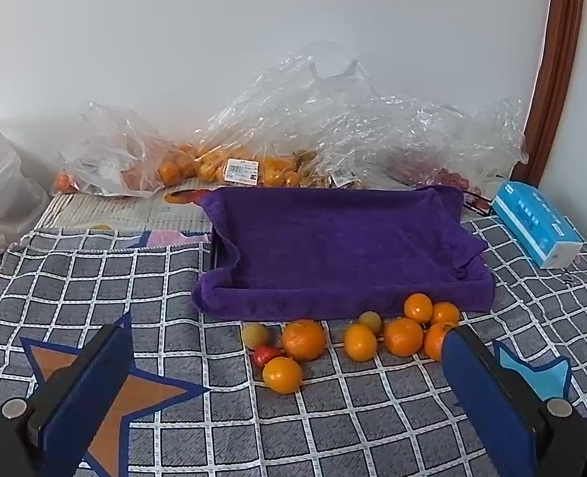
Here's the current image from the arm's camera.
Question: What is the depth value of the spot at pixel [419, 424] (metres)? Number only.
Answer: 0.28

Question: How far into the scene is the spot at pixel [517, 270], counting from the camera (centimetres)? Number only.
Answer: 46

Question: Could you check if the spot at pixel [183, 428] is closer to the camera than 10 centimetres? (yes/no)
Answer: No.

